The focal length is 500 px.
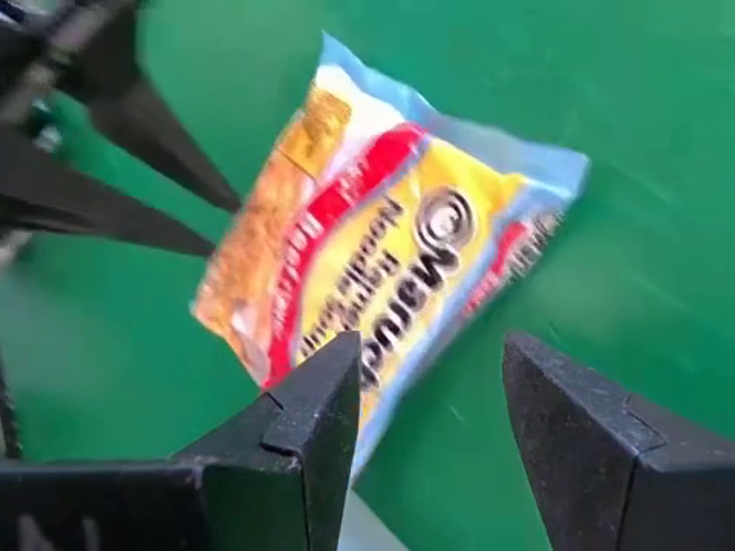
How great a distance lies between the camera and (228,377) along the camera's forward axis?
0.262 m

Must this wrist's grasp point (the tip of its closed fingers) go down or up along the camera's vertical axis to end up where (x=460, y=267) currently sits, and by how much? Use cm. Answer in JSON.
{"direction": "up", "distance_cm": 2.1}

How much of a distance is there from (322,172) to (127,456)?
22.2 cm

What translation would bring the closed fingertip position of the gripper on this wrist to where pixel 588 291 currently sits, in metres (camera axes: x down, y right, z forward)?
(-0.013, 0.060, 0.059)

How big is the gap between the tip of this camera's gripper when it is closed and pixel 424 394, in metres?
0.095

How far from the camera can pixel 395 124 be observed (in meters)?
0.179

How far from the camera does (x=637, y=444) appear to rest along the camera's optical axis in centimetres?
5.8

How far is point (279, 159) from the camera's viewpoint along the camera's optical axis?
0.205 m

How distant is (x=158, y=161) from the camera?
0.201 metres

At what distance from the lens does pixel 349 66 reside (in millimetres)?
202

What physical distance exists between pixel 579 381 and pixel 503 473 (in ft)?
0.384

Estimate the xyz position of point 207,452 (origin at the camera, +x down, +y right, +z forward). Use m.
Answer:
(0.021, -0.019, 0.061)

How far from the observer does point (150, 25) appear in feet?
1.121

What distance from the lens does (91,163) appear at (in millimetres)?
358

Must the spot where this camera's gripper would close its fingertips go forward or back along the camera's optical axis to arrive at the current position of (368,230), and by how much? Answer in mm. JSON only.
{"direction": "forward", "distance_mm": 74}

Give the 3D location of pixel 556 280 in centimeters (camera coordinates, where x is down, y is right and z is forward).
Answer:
(0.2, 6.8, 17.4)

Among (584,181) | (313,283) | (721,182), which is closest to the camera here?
(721,182)

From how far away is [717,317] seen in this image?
0.146 meters

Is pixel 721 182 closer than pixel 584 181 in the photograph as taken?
Yes

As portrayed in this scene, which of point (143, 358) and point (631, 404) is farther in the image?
point (143, 358)

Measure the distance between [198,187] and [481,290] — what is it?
119mm

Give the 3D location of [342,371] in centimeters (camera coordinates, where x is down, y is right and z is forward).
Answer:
(1.6, -0.4, 8.5)

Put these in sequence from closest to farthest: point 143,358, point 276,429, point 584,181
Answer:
1. point 276,429
2. point 584,181
3. point 143,358

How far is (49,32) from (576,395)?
0.199 metres

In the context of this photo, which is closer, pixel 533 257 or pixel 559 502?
pixel 559 502

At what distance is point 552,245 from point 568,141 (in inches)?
1.52

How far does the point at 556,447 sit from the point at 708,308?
0.344 feet
